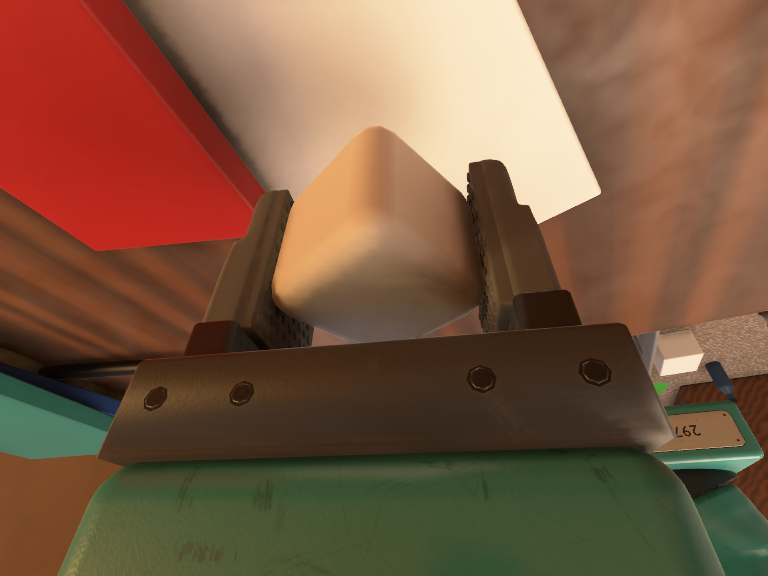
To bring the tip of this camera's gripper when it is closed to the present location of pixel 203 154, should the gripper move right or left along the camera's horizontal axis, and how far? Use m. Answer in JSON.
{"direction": "left", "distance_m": 0.072}

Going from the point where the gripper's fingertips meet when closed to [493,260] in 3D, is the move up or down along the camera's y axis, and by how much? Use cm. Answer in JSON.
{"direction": "down", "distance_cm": 1.7}

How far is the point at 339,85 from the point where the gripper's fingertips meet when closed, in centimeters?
6.1

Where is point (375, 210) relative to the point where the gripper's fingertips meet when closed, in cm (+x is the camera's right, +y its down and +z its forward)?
(-0.2, 0.8, -5.3)

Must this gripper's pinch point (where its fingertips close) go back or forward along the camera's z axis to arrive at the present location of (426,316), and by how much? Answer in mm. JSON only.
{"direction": "back", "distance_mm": 34}

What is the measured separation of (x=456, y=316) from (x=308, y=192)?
5.4cm

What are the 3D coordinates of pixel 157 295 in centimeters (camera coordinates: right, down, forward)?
(-17.6, 0.6, 28.8)

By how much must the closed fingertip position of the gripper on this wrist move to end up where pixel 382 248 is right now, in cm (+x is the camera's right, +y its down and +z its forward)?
(-0.1, 1.5, -5.2)

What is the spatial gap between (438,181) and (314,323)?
0.169 ft

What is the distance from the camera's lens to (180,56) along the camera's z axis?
13.7 centimetres

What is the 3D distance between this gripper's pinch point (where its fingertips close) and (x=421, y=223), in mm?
47

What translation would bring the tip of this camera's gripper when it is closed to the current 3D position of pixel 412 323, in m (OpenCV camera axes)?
(0.007, 0.033, -0.031)

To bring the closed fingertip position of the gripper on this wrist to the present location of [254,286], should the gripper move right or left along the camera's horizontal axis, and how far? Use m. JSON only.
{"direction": "left", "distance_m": 0.034}

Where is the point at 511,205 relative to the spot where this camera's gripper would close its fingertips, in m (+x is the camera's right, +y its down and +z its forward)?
(0.032, 0.002, -0.034)

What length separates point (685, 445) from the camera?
51.9 centimetres

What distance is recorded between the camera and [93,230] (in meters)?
0.207

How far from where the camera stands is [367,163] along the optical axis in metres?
0.086

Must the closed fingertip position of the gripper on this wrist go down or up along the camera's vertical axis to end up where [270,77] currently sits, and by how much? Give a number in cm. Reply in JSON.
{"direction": "up", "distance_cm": 5.8}

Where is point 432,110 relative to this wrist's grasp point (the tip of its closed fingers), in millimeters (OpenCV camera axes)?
(19, -49, 23)

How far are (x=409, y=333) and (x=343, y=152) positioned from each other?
5.2cm
